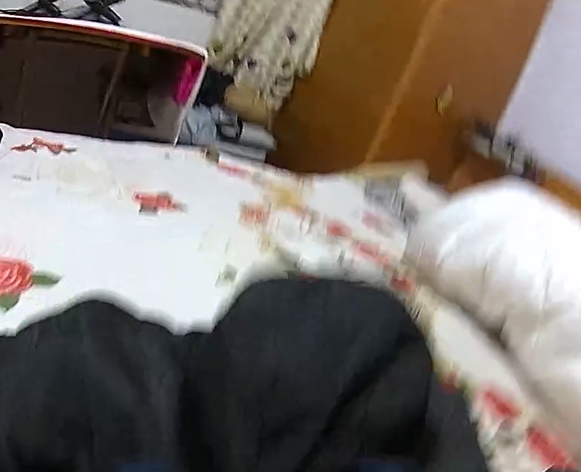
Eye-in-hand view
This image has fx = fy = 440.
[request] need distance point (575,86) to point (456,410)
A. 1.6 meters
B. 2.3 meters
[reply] A. 1.6 meters
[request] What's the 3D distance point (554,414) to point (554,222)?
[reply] 0.5 meters
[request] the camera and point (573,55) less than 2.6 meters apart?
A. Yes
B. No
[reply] A. Yes
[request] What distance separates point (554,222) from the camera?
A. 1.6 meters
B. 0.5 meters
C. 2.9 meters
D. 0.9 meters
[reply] D. 0.9 meters
